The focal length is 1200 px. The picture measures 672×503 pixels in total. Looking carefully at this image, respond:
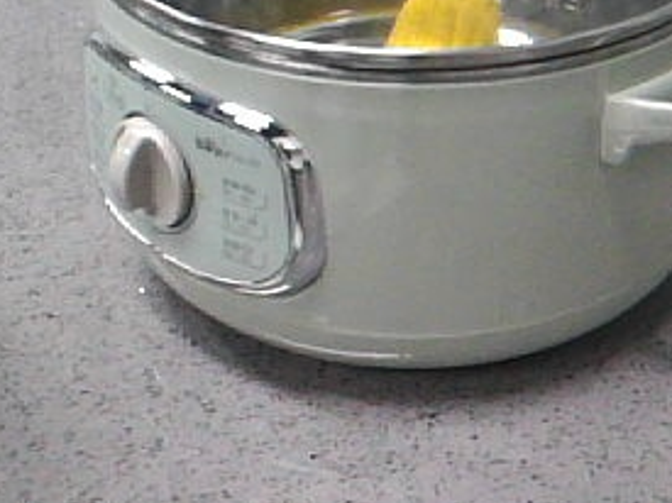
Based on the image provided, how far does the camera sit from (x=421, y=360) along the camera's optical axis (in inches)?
16.54

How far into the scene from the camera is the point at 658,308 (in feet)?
1.566

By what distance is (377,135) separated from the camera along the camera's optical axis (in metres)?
0.366

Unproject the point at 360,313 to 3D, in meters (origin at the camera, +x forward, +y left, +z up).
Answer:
(0.407, -0.008, -0.021)

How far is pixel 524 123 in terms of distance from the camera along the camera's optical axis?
36.6 centimetres

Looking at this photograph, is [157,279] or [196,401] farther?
[157,279]

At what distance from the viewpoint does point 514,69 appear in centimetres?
35.7

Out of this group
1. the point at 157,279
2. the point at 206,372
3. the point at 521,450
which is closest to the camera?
the point at 521,450

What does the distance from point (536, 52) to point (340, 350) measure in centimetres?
12.8

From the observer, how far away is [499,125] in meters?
0.365

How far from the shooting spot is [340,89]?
0.359 meters

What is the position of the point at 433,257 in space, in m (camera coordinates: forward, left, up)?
(0.392, -0.032, -0.002)

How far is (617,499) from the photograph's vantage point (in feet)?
1.309

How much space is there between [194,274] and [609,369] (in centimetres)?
15.9

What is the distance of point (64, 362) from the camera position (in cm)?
46.2

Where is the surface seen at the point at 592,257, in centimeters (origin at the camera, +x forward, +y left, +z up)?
(40.9, -8.8, -0.2)

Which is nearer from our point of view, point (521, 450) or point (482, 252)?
point (482, 252)

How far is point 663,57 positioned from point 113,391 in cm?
22.8

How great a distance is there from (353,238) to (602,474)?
0.392ft

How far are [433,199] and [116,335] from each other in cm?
15.8

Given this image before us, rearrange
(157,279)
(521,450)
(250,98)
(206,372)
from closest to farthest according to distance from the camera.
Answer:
(250,98)
(521,450)
(206,372)
(157,279)

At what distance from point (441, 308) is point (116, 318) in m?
0.145

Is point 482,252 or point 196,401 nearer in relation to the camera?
point 482,252
